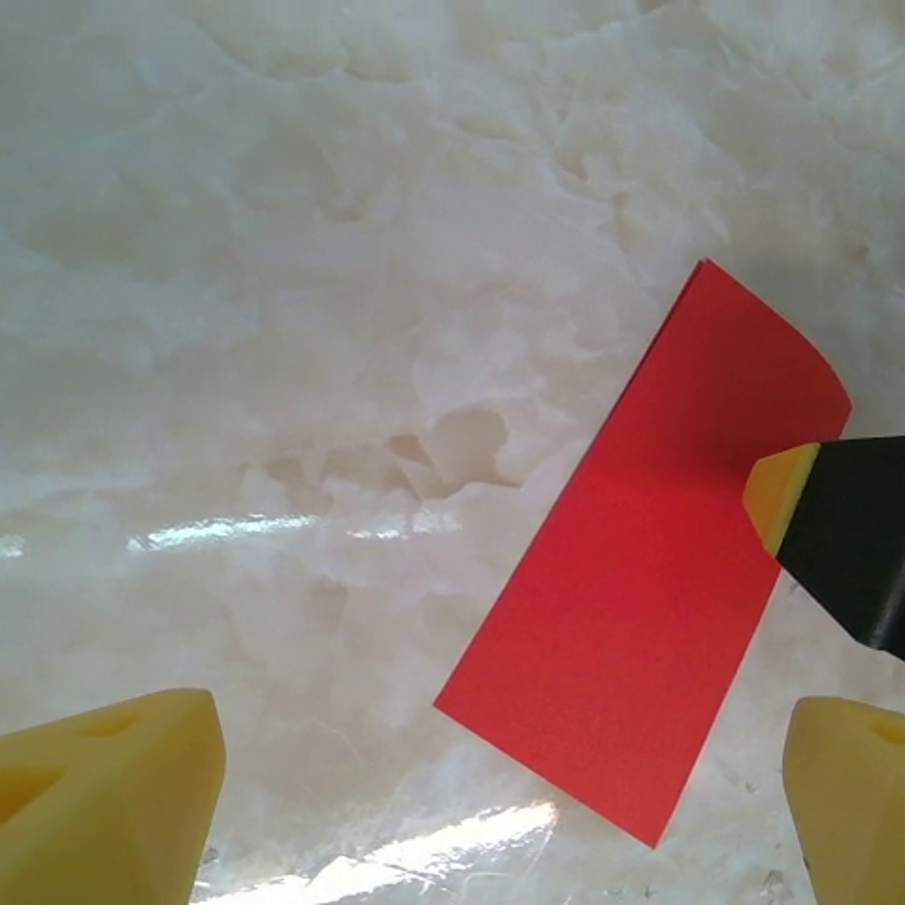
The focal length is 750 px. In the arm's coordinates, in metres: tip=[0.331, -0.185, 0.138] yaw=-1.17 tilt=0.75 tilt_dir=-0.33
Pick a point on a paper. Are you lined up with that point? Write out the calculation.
Paper: at (662, 566)
Going straight down, the gripper lands at: (259, 614)
Offset right in the image: about 0.140 m
Offset up in the image: about 0.009 m
Image right, in the arm's axes = (cos(yaw), sin(yaw)) = (cos(-1.17), sin(-1.17)) = (0.390, -0.921)
Image up, in the arm's axes = (-sin(yaw), cos(yaw)) = (0.921, 0.390)
Move = offset right * image right + offset up * image up = 0.140 * (0.390, -0.921) + 0.009 * (0.921, 0.390) = (0.063, -0.125) m
Goal = tip + move = (0.331, -0.185) + (0.063, -0.125) = (0.394, -0.310) m
Length of the move = sqrt(0.063^2 + (-0.125)^2) = 0.140 m
Lined up (within 0.02 m)? 0.140 >= 0.02, so no
